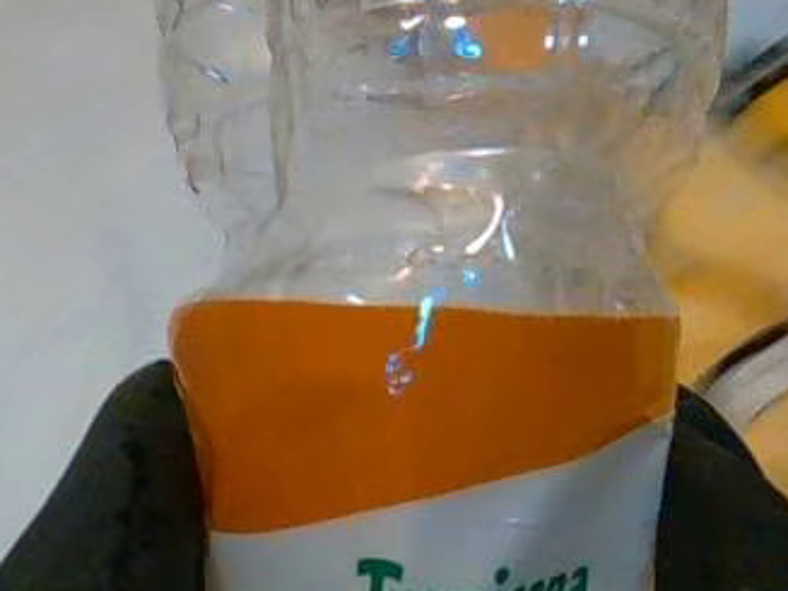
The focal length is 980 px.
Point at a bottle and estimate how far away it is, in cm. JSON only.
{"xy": [418, 331], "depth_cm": 6.5}
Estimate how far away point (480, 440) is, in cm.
6.5
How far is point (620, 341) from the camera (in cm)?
6.8
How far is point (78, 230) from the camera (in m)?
0.444
